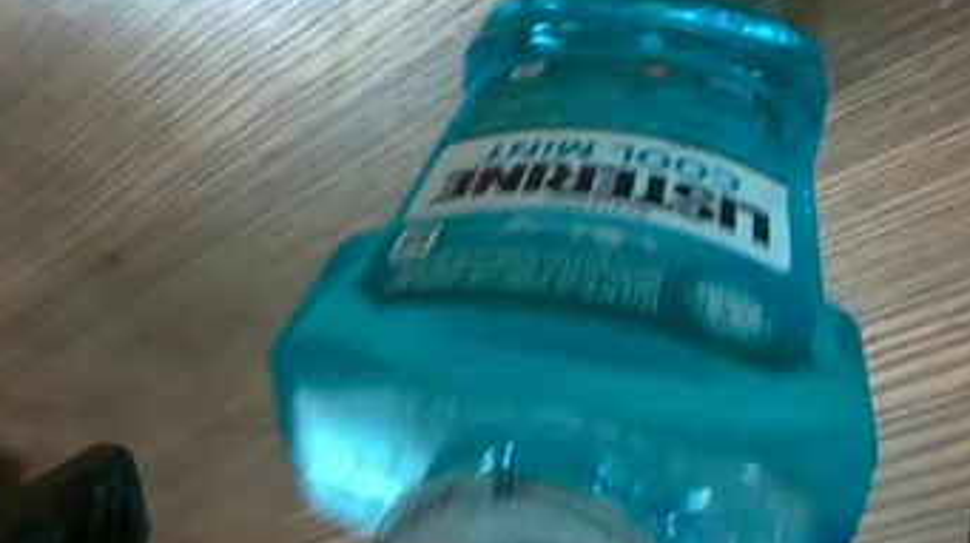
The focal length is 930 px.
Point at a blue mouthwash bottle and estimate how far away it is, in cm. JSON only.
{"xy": [576, 385], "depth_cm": 9.9}
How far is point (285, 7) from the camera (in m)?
0.234
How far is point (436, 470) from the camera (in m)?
0.098
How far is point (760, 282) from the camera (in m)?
0.119
